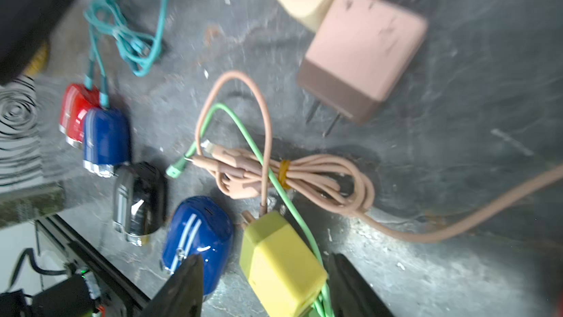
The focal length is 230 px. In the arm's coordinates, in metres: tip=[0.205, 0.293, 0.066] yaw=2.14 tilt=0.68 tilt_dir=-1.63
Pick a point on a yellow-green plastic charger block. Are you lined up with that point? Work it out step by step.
Yellow-green plastic charger block: pixel (284, 272)
Going straight down, the gripper lands at: (318, 214)
Gap right in the picture ≈ -0.002 m
Gap up in the picture ≈ -0.016 m
Picture right, in the arm's axes = (cos(yaw), sin(yaw)) = (cos(2.14), sin(2.14)) = (-0.539, 0.842)
Picture up, in the arm's axes = (-sin(yaw), cos(yaw)) = (-0.842, -0.539)
Move = gap right · picture right + gap up · picture up = -0.002 · (-0.539, 0.842) + (-0.016) · (-0.842, -0.539) = (0.015, 0.007) m
New position = tip + move = (0.205, 0.293) + (0.015, 0.007) = (0.220, 0.300) m
Distance to move = √(0.015² + 0.007²) = 0.017 m
Lined up (within 0.02 m)? 0.017 < 0.02, so yes
